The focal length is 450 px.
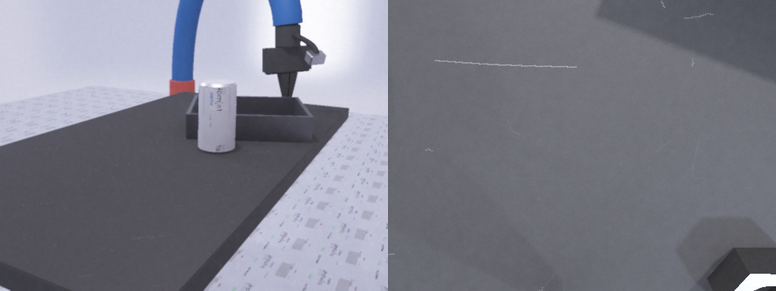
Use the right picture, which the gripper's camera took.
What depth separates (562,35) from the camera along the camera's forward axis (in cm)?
12.7

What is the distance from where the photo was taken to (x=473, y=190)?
0.14 meters

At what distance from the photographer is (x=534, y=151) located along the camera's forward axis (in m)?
0.14

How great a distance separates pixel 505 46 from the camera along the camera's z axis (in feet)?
0.42

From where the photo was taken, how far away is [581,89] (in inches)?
5.24

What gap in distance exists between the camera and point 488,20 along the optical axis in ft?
0.41

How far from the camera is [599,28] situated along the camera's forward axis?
0.13 metres

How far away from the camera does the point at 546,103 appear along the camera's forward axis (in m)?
0.13

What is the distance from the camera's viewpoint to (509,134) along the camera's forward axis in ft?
0.45
